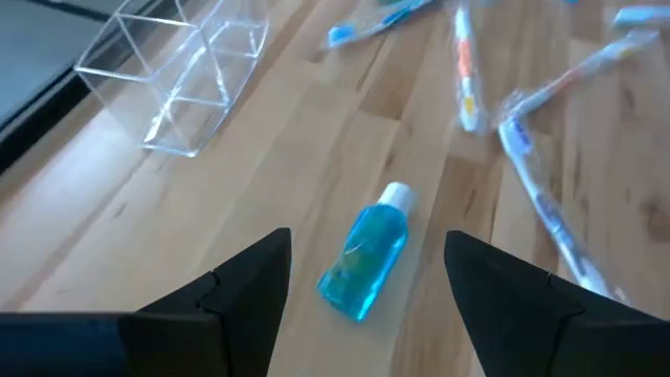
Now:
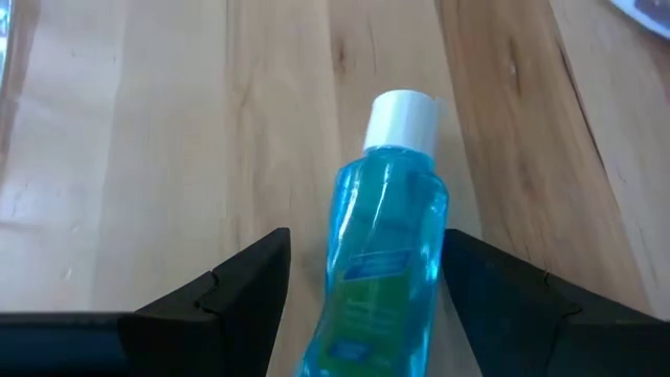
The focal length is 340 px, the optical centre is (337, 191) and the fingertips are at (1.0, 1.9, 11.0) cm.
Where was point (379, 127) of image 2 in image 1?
[387, 195]
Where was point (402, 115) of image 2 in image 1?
[398, 194]
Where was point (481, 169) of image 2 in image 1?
[429, 240]
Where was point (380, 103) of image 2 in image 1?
[391, 186]
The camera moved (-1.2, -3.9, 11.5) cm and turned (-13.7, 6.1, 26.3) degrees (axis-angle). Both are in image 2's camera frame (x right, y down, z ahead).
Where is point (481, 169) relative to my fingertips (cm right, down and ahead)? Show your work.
Same point in image 1: (429, 240)
Lens distortion: small
Corrected for the turn = (429, 240) rotated by (13.7, -6.1, -26.3) degrees = (386, 124)
Parallax in x = 386 − 481 = -95 px
Pixels from centre = 386 − 337 = 49 px
Depth = (focal length × move right − pixels from centre × move ahead) / parallax = (340 × (-1.2) − 49 × 11.5) / (-95) = (-408 − 563.5) / (-95) = -971.5 / (-95) = 10.2 cm
Right of the camera = (x − centre x) × depth / focal length = (481 − 337) × 10.2 / 340 = 4.3 cm
Down from the camera = (y − centre y) × depth / focal length = (169 − 191) × 10.2 / 340 = -0.7 cm
Offset = (right, down, depth) − fingertips = (4.3, -0.7, 10.2) − (1.0, 1.9, 11.0) = (3.3, -2.6, -0.8) cm
Would the fingertips close on that exact spot? no
